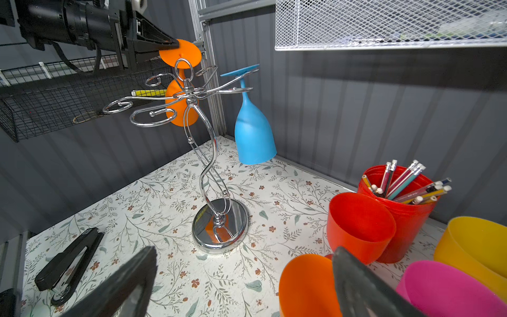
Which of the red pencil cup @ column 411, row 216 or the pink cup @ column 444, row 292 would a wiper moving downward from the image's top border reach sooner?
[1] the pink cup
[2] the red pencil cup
[2]
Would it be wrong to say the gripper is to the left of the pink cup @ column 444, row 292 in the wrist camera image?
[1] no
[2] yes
[1]
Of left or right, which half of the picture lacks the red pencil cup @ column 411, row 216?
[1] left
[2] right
[1]
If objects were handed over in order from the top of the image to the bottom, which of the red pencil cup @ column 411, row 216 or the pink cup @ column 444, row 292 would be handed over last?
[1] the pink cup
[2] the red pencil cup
[1]
